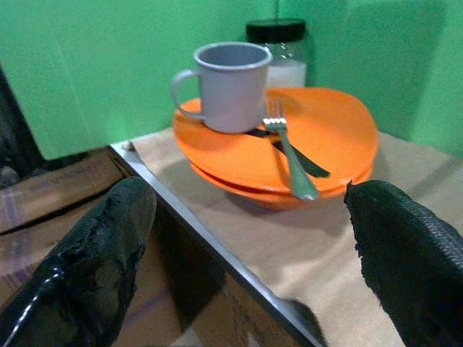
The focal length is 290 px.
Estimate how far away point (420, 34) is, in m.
0.349
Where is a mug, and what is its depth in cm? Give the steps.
Location: (232, 68)
Endpoints: (172, 79), (265, 91)
Apparent span = sqrt((265 - 172)^2 + (91 - 79)^2) = 94 px
Real span ≈ 9.6 cm
Distance = focal length * real span / apparent span = 290 * 9.6 / 94 = 29.6 cm
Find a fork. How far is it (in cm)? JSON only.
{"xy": [302, 188], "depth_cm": 22.0}
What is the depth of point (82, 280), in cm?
6.0
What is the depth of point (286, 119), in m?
0.342
